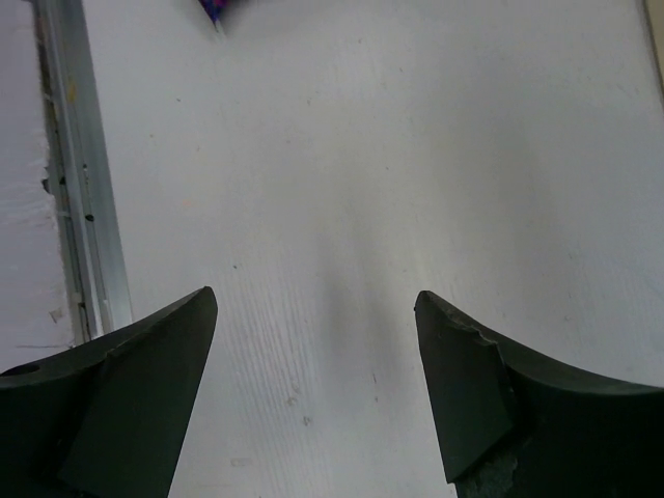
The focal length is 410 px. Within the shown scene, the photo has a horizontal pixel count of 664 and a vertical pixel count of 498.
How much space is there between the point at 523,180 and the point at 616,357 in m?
0.126

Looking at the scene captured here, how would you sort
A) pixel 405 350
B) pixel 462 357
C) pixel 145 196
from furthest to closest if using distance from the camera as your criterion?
1. pixel 145 196
2. pixel 405 350
3. pixel 462 357

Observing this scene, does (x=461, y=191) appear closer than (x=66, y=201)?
Yes

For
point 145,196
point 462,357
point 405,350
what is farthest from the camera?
point 145,196

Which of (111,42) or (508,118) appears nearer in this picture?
(508,118)

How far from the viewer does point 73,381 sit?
0.069 metres

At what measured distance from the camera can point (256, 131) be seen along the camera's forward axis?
289 mm

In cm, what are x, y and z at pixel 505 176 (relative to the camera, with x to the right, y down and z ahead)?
(11.5, -5.2, 26.9)

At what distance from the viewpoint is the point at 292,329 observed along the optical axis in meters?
0.272

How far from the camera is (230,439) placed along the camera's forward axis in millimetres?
268

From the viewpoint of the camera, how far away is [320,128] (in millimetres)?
285

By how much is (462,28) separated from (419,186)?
11.8 cm

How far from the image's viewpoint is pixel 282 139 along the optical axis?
0.287m

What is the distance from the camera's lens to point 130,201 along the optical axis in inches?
11.54

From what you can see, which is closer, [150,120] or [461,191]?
[461,191]

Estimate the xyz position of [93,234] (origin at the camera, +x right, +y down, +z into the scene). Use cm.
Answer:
(-17.9, -1.5, 30.2)

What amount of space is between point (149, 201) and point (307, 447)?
0.202m

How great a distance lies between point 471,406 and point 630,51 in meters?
0.299

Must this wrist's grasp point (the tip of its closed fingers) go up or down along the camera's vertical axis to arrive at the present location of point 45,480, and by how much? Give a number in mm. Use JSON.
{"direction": "down", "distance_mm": 20}

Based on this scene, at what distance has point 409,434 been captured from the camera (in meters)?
0.257

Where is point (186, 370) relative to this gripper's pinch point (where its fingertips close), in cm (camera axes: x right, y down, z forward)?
(-3.7, 1.8, -3.0)

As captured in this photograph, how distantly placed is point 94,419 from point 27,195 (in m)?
0.298

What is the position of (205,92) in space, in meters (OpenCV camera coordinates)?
(-0.093, -0.119, 0.296)

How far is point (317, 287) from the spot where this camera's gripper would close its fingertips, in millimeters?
124

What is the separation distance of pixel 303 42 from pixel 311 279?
172 millimetres

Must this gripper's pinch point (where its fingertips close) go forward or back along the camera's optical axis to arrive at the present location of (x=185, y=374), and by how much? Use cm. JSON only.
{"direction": "back", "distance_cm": 3.1}

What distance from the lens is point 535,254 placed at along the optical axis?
26.2cm
